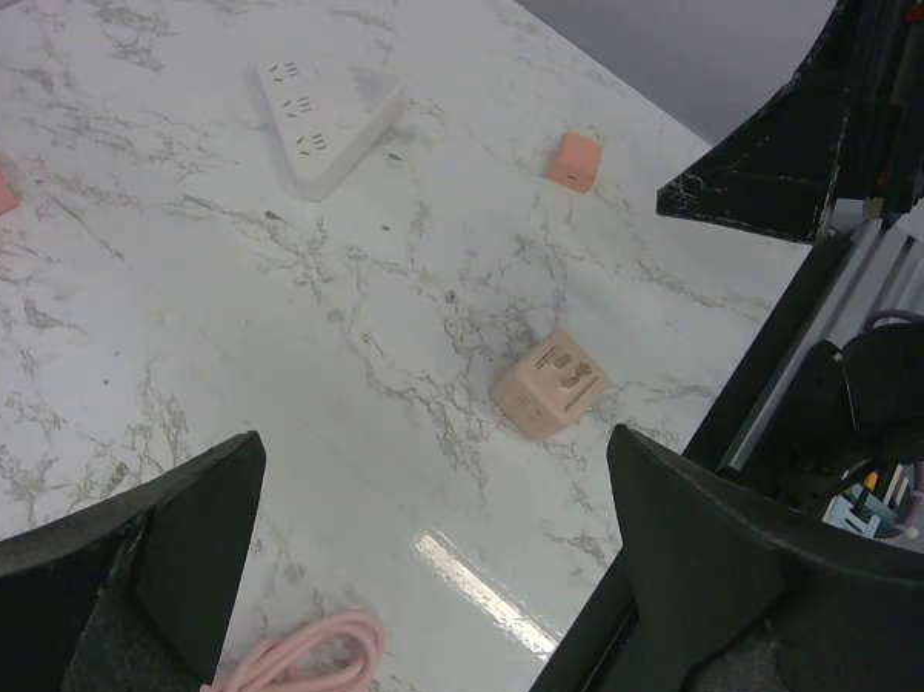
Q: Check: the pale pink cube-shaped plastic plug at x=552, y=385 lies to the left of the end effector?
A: no
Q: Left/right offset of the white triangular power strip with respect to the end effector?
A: 9.1 cm left
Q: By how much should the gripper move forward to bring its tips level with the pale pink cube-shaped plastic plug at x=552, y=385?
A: 18.0 cm
